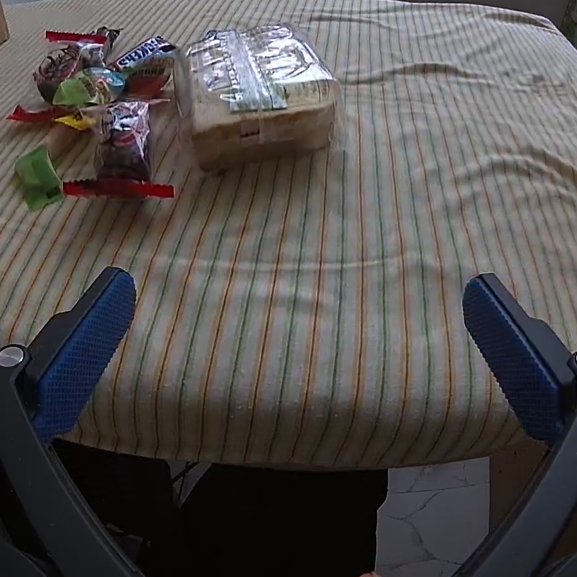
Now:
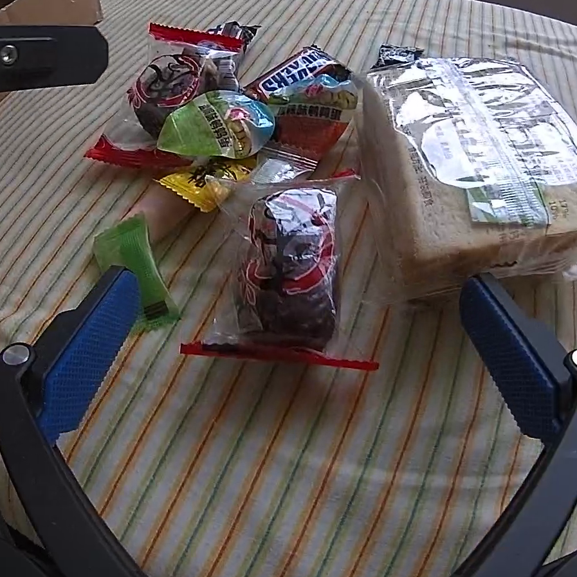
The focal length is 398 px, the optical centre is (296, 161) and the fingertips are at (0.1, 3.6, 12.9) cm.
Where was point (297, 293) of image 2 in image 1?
[122, 145]
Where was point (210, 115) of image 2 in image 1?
[84, 81]
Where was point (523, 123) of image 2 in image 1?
[272, 56]
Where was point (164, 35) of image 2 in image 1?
[55, 38]
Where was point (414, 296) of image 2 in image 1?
[201, 161]
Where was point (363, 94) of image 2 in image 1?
[177, 57]
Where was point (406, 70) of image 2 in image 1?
[208, 40]
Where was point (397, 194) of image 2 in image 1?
[186, 103]
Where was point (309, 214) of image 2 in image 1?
[131, 111]
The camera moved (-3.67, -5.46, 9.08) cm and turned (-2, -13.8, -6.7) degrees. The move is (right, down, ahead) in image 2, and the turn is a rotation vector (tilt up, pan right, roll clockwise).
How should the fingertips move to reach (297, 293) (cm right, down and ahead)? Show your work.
In image 1: (122, 145)
Lens distortion: large, but it mostly cancels out here
With the camera's turn undone = (122, 145) rotated by (2, 13.8, 6.7) degrees = (230, 119)
Disparity in y = 119 - 293 = -174 px
Pixels from centre = 119 - 161 = -42 px
Depth = (focal length * move down - pixels from centre * move ahead) / disparity = (398 * (-5.46) - (-42) * 9.08) / (-174) = (-2173.08 - (-381.36)) / (-174) = -1791.72 / (-174) = 10.3 cm
Right of the camera = (x - centre x) * depth / focal length = (297 - 296) * 10.3 / 398 = 0.0 cm
Down from the camera = (y - centre y) * depth / focal length = (293 - 161) * 10.3 / 398 = 3.4 cm
From the fingertips = (right, down, depth) - fingertips = (0.0, 3.4, 10.3) - (0.1, 3.6, 12.9) = (-0.1, -0.2, -2.6) cm
Would the fingertips close on that exact spot? maybe
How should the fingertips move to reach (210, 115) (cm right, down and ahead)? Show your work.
In image 1: (84, 81)
Lens distortion: too large to triangulate
Depth by eye ≈ 16.7 cm
Right of the camera = (x - centre x) * depth / focal length = (210 - 296) * 16.7 / 398 = -3.6 cm
Down from the camera = (y - centre y) * depth / focal length = (115 - 161) * 16.7 / 398 = -1.9 cm
From the fingertips = (right, down, depth) - fingertips = (-3.6, -1.9, 16.7) - (0.1, 3.6, 12.9) = (-3.7, -5.5, 3.8) cm
Would the fingertips close on that exact spot? no
